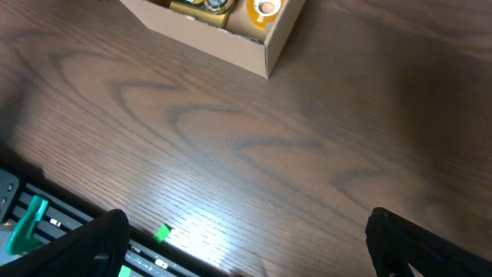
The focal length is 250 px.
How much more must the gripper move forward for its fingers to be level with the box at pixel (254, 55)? 21.0 cm
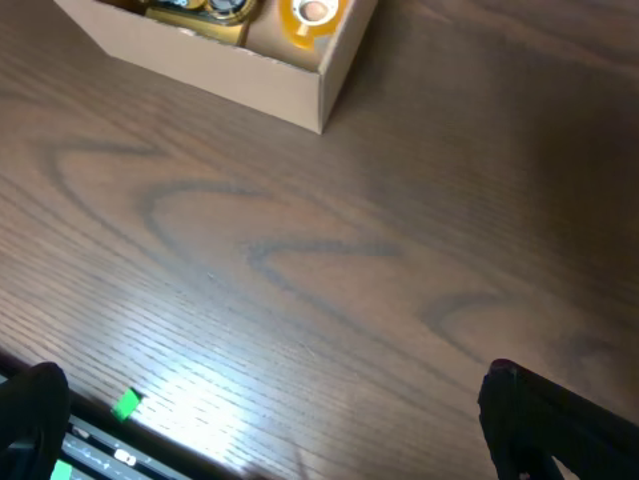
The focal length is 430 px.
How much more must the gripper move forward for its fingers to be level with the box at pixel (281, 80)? 19.6 cm
